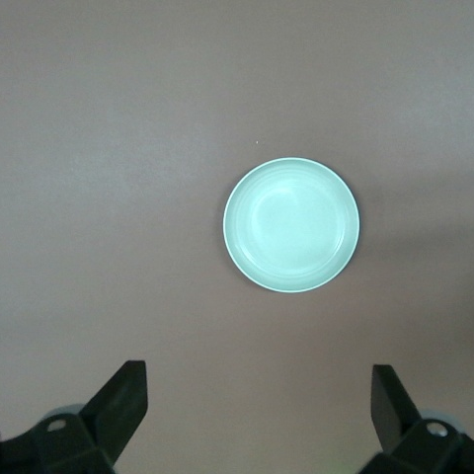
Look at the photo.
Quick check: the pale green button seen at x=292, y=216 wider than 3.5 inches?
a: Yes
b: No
a
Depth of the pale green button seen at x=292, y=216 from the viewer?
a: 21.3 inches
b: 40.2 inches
a
